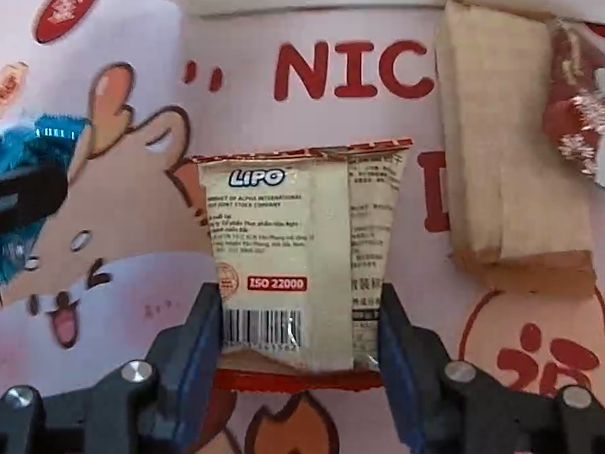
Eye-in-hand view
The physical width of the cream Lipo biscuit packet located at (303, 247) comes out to 4.7 centimetres.
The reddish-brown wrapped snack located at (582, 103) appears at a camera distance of 12.2 centimetres.
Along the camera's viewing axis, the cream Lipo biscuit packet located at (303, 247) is 10.7 centimetres out.
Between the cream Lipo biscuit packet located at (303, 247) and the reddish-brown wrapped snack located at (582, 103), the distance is 11.6 centimetres.
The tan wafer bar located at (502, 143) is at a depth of 13.3 centimetres.
